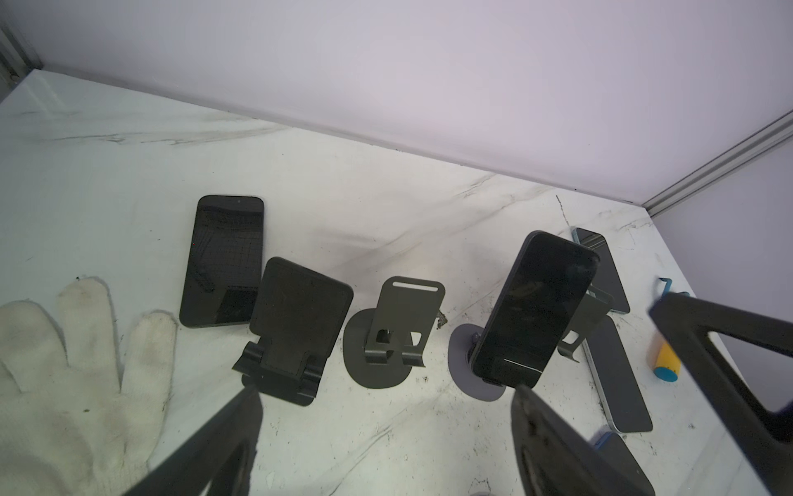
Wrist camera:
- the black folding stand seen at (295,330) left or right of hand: left
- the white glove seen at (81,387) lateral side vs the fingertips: left
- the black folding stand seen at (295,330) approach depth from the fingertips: 10.7 centimeters
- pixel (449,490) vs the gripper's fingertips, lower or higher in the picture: lower
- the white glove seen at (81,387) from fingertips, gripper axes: 24.8 centimeters left, 10.8 centimeters down and 8.8 centimeters forward
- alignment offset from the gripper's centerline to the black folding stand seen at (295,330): 7.6 centimeters left and 7.0 centimeters down
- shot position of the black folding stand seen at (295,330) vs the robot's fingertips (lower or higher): higher
